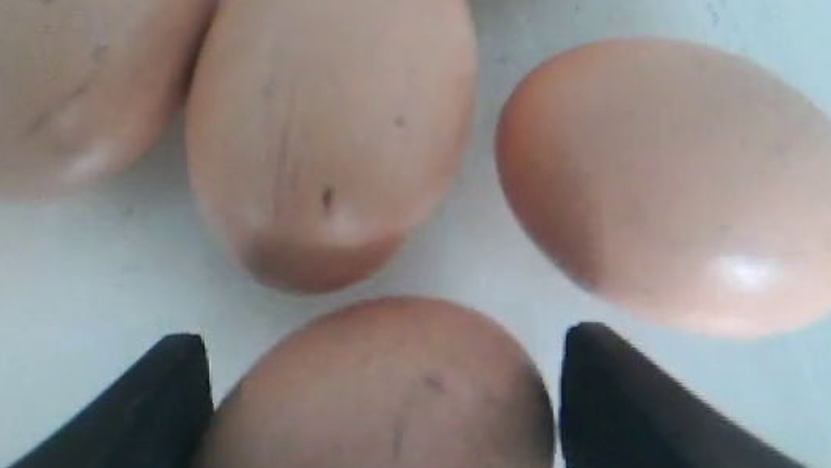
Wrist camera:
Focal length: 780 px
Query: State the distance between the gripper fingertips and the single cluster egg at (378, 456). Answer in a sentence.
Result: The gap between the jaw tips and the single cluster egg at (378, 456) is about 2.7 cm.
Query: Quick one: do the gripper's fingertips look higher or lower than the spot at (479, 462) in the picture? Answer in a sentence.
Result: In the picture, the gripper's fingertips appear higher than the spot at (479, 462).
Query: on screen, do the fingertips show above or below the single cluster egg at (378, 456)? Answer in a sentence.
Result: In the picture, the fingertips are above the single cluster egg at (378, 456).
